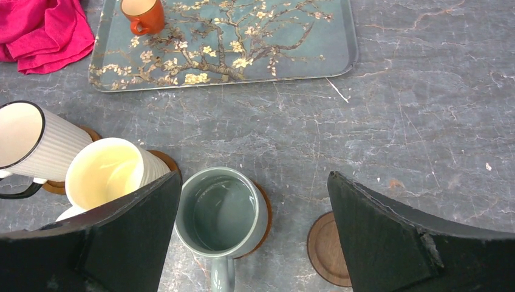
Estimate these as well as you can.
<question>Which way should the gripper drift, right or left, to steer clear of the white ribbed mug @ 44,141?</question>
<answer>Right.</answer>
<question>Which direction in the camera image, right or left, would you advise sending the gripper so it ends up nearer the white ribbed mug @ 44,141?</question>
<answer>Left.</answer>
